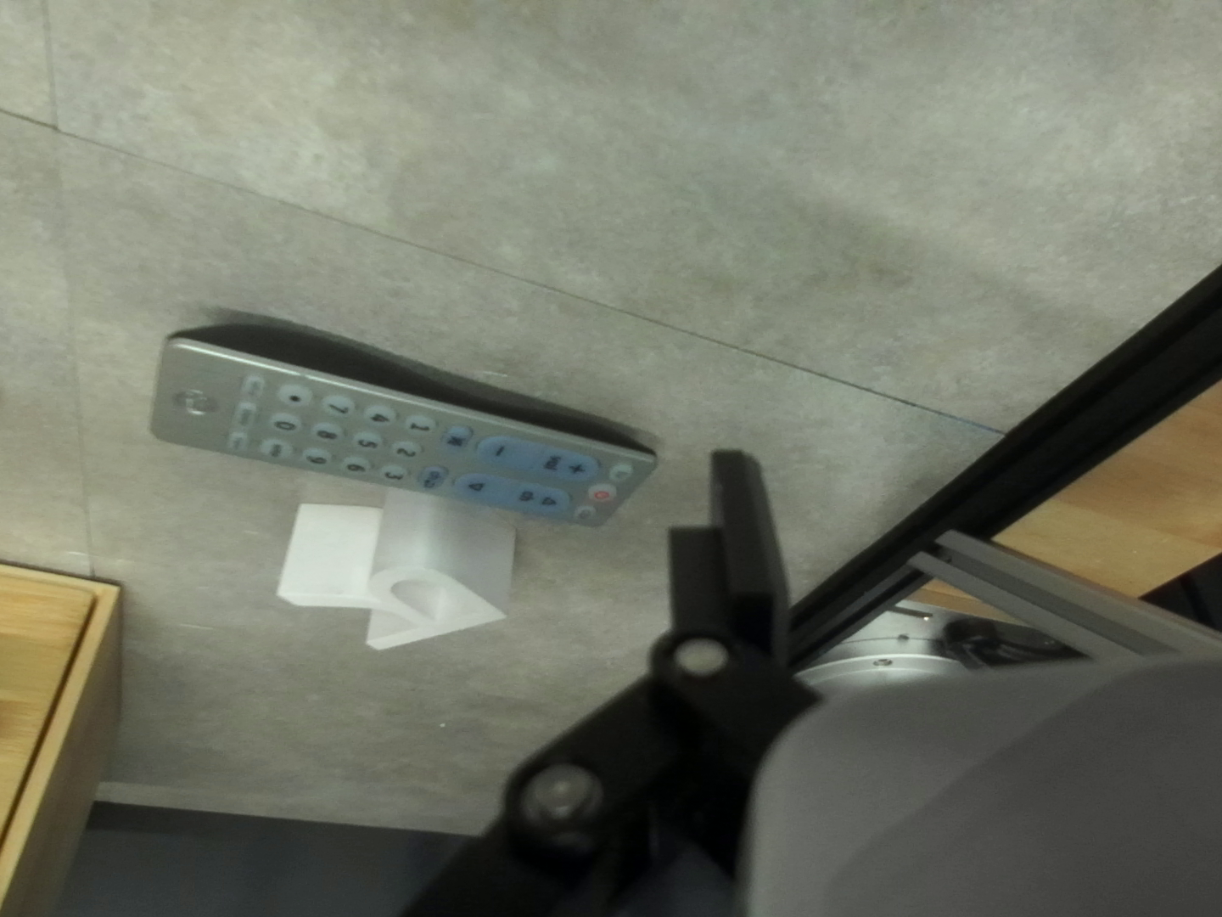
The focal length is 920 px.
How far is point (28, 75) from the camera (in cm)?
21.1
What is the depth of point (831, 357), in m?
0.296
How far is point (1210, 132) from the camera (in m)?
0.231
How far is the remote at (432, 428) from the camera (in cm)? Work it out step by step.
True size ≈ 14.9 cm
Edges: (159, 370), (648, 474)
Size in pixels = √((648 - 159)² + (474 - 370)²) = 500 px
Distance = focal length × true size / size in pixels = 920 × 14.9 / 500 = 27.4 cm
